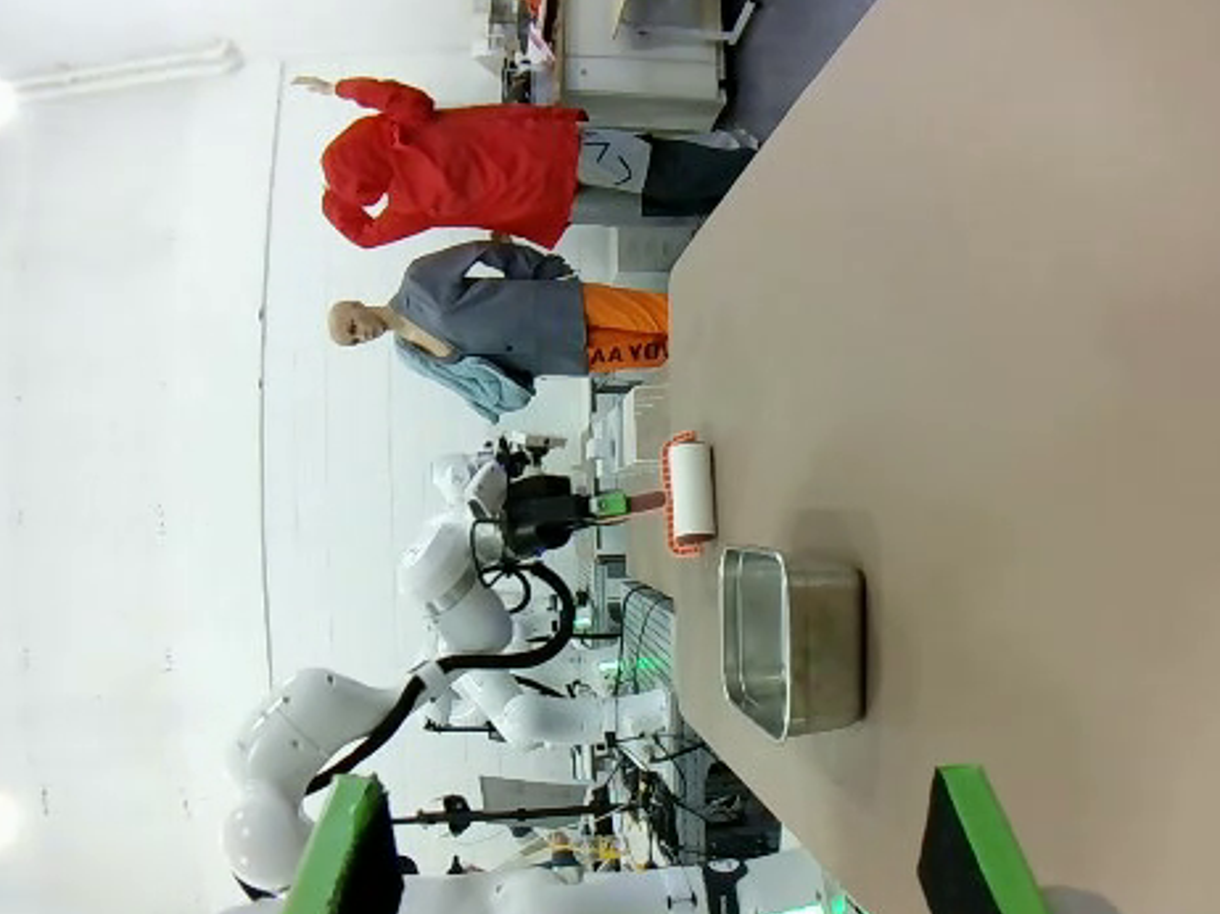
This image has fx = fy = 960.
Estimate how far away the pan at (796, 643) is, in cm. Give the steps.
Real size: about 11.6 cm
Opposite edges: (793, 553), (793, 735)
Size in the image = 735 - 553 = 182 px
Distance from the camera = focal length * real size / size in the image = 960 * 11.6 / 182 = 61.2 cm
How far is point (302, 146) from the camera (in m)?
4.127
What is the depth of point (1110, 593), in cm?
35.3
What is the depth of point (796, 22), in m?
3.294
